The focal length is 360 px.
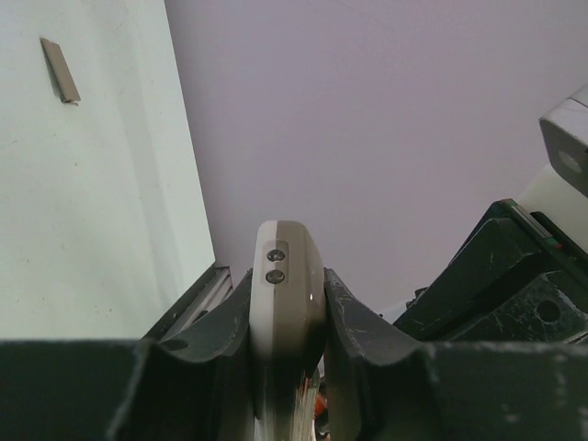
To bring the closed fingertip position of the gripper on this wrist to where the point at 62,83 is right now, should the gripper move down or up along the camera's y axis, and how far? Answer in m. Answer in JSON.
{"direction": "up", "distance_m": 0.152}

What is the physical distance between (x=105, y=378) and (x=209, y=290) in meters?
0.687

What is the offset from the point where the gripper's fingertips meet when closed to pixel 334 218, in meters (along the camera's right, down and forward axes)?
(0.086, -0.029, 0.652)

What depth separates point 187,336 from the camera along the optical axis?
0.079m

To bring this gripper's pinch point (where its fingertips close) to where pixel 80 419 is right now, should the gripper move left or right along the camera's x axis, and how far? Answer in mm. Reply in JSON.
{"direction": "left", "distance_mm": 17}

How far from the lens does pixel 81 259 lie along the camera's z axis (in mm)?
342

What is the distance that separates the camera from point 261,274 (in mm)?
99

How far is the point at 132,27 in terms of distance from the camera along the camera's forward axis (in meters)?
0.526

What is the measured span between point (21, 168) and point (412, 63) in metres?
0.707

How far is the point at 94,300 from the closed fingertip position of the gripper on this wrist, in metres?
0.290

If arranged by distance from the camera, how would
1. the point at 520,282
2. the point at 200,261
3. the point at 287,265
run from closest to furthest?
the point at 287,265 < the point at 520,282 < the point at 200,261

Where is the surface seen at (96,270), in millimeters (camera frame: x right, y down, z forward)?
(-204, 48, 362)

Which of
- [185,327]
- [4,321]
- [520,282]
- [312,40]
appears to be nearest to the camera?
[520,282]

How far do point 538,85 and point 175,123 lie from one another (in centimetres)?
73.2

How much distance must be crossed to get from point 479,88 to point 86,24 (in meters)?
0.705

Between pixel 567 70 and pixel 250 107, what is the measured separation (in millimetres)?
657

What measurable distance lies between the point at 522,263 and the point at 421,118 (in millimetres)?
683

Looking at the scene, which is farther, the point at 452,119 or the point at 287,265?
the point at 452,119

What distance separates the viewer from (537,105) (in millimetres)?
740

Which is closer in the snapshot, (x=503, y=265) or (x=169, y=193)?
(x=503, y=265)

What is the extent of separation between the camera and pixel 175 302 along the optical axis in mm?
545

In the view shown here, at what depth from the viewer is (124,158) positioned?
1.475 ft

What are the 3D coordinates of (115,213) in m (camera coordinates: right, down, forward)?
(-0.210, -0.011, 0.413)

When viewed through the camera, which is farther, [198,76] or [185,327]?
[198,76]

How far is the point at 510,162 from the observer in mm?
762

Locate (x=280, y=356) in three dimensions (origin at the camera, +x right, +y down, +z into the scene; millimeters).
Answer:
(-4, 33, 89)

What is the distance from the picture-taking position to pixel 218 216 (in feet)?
2.663
